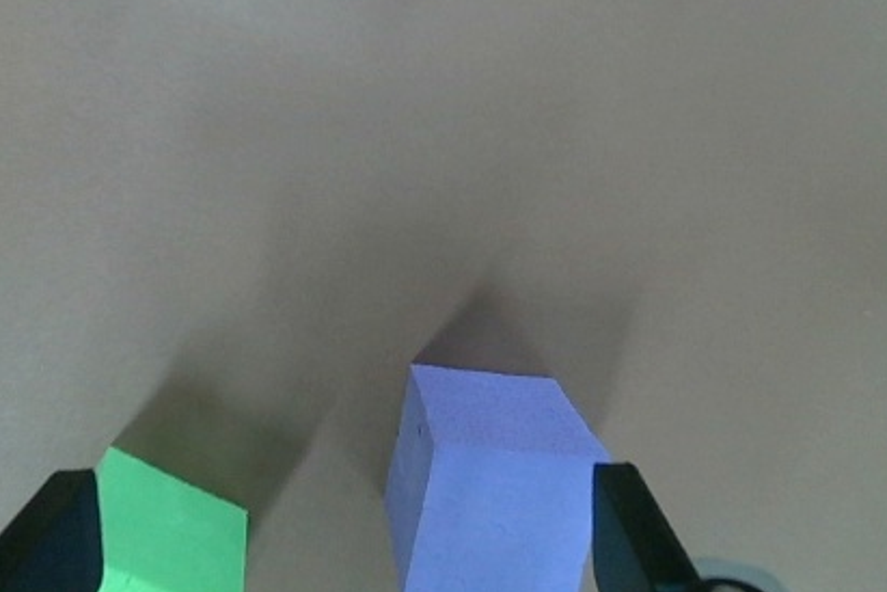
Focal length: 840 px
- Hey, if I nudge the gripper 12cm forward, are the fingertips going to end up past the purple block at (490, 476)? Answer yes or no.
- Yes
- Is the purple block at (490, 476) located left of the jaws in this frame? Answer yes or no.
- No
